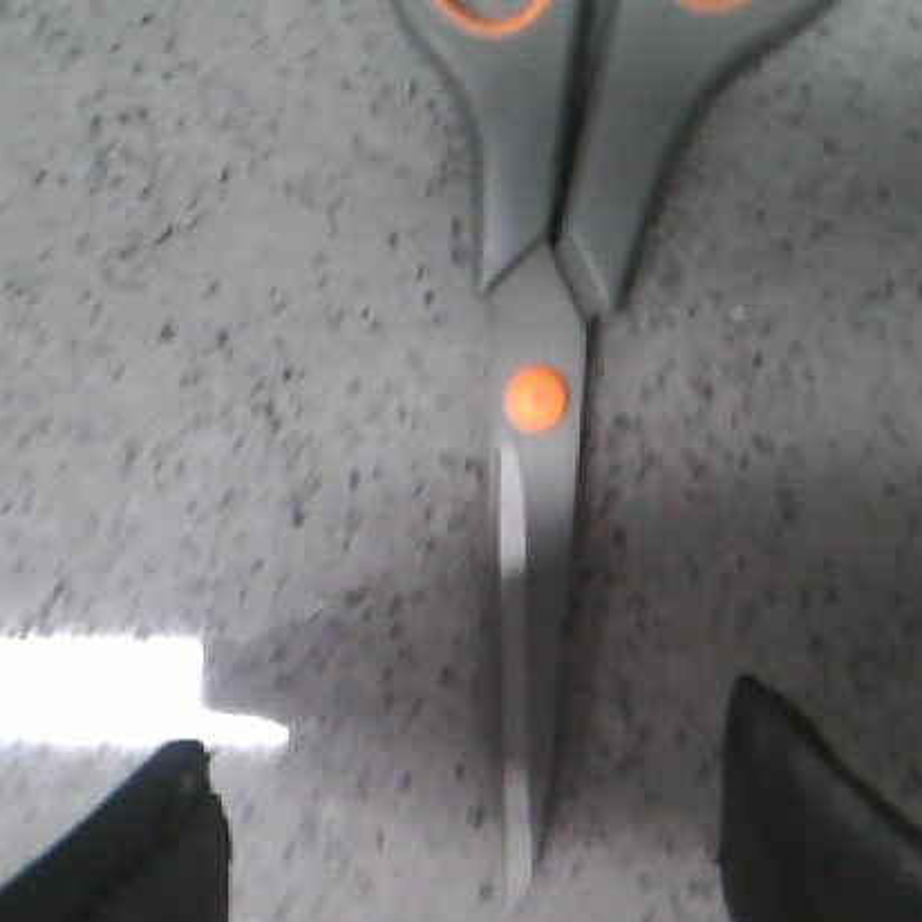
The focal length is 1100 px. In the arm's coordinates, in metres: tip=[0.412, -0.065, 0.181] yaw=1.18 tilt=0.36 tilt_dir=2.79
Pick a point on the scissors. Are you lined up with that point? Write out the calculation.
Scissors: at (540, 448)
Where the gripper would land: (489, 706)
Error right in the picture ≈ 0.009 m
Error up in the picture ≈ 0.043 m
Picture right, in the arm's axes = (cos(yaw), sin(yaw)) = (cos(1.18), sin(1.18)) = (0.381, 0.925)
Picture up, in the arm's axes = (-sin(yaw), cos(yaw)) = (-0.925, 0.381)
Move = error right × picture right + error up × picture up = 0.009 × (0.381, 0.925) + 0.043 × (-0.925, 0.381) = (-0.036, 0.025) m
New position = tip + move = (0.412, -0.065) + (-0.036, 0.025) = (0.376, -0.040) m
Distance to move = √((-0.036)² + 0.025²) = 0.044 m
Lined up (within 0.02 m)? 0.044 ≥ 0.02, so no
